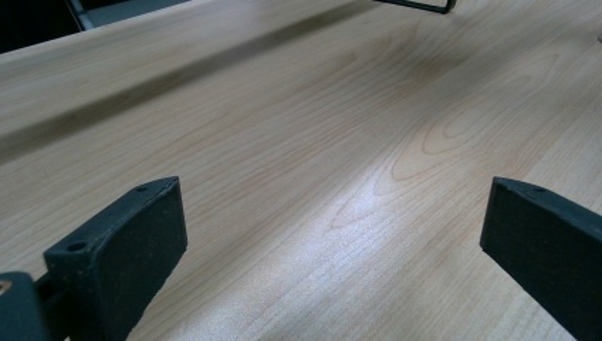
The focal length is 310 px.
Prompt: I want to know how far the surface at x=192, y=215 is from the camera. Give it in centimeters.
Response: 16.1 cm.

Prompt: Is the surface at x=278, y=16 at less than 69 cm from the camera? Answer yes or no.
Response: Yes.

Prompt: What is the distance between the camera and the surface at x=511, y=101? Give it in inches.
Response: 8.2 in.

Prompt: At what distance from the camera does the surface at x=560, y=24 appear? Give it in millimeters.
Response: 292 mm.

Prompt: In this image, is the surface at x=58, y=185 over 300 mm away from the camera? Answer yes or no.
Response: No.

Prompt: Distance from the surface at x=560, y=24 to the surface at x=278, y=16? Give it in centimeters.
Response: 29.3 cm.

